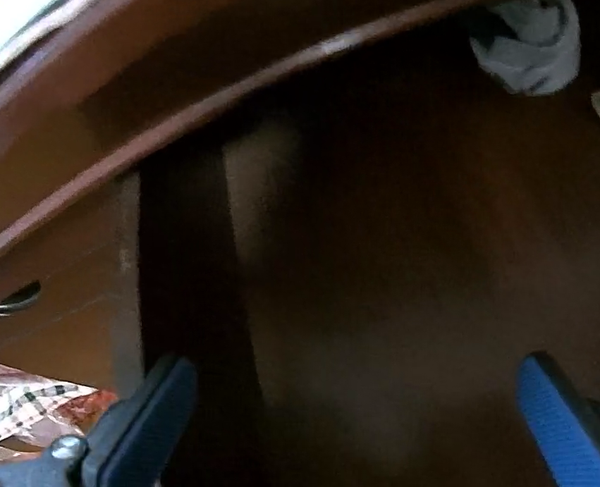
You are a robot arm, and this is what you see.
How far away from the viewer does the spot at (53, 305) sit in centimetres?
29.6
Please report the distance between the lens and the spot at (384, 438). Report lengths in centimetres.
16.5
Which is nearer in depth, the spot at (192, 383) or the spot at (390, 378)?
spot at (192, 383)
